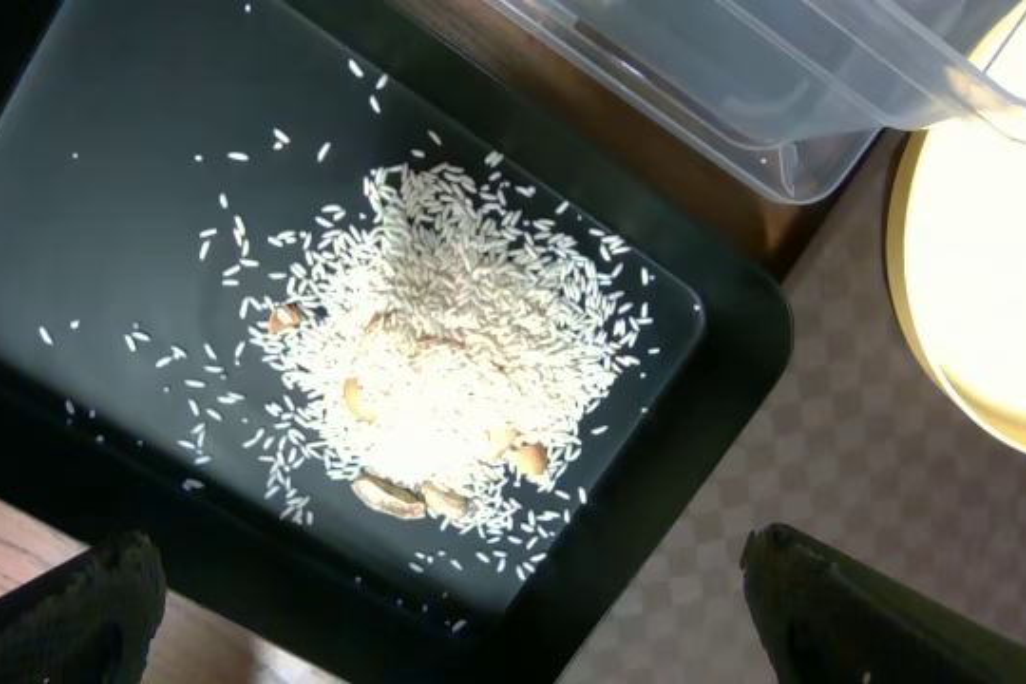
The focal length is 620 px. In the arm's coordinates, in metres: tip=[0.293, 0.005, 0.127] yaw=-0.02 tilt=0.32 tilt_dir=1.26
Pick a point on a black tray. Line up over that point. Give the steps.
Black tray: pixel (122, 94)
Spot straight below the gripper: (412, 383)
Gap right in the image ≈ -0.097 m
Gap up in the image ≈ 0.098 m
Image right, in the arm's axes = (cos(yaw), sin(yaw)) = (cos(-0.02), sin(-0.02)) = (1.000, -0.020)
Image up, in the arm's axes = (-sin(yaw), cos(yaw)) = (0.020, 1.000)
Move = gap right × image right + gap up × image up = -0.097 × (1.000, -0.020) + 0.098 × (0.020, 1.000) = (-0.095, 0.100) m
Target = tip + move = (0.293, 0.005) + (-0.095, 0.100) = (0.198, 0.105) m
Distance to move = √((-0.095)² + 0.100²) = 0.138 m
Already lined up (within 0.02 m)? 0.138 ≥ 0.02, so no
